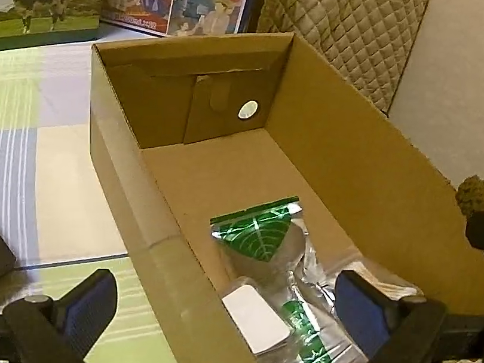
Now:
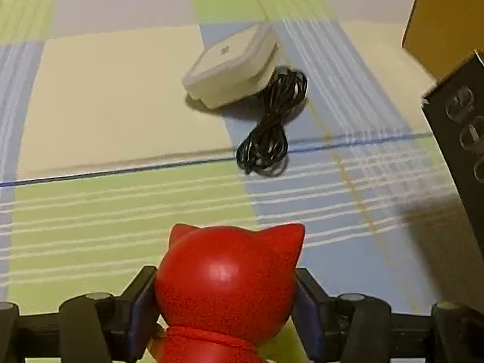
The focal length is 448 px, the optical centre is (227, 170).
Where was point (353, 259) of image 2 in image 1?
out of view
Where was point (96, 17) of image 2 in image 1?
out of view
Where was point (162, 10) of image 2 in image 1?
out of view
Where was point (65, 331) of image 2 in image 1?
on the gripper
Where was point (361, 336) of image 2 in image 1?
on the gripper
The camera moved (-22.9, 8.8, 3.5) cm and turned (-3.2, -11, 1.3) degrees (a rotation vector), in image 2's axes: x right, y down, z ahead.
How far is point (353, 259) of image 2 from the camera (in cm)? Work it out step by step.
Match in image 1: out of view, so can't triangulate
Estimated depth ≈ 24.7 cm
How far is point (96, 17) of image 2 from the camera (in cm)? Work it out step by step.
Match in image 1: out of view, so can't triangulate
Estimated depth ≈ 40.6 cm
